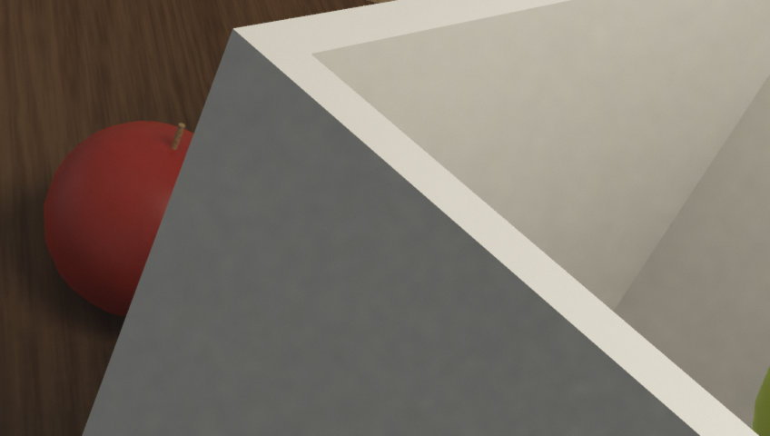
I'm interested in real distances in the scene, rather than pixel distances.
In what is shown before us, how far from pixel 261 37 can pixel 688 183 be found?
0.964ft

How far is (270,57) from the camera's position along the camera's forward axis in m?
0.219

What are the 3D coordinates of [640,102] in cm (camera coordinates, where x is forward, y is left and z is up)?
(37.8, -7.5, 3.4)

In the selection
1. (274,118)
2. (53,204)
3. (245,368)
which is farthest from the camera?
(53,204)

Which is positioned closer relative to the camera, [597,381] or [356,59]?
[597,381]

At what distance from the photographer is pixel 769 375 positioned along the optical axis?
37.9cm

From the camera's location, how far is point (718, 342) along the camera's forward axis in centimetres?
50.4

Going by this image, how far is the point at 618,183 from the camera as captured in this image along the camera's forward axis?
0.416 m

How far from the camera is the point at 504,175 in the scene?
33.6 centimetres

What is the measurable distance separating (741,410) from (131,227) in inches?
9.74

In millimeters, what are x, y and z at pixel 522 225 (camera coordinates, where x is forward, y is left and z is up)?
(373, -40, -2)

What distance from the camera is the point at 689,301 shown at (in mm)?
508

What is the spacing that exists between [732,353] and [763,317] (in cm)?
2.1

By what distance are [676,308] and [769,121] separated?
8.7 cm

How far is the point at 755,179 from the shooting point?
478 mm

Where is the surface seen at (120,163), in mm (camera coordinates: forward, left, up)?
(449, 93, 19)

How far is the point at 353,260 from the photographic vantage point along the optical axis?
217 mm

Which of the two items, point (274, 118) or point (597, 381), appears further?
point (274, 118)

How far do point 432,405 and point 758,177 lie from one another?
298 millimetres

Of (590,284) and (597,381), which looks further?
(590,284)

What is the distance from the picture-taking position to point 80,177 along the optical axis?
1.477 ft

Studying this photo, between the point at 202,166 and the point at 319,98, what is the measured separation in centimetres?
3.2

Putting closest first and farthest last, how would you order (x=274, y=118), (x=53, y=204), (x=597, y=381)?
(x=597, y=381), (x=274, y=118), (x=53, y=204)
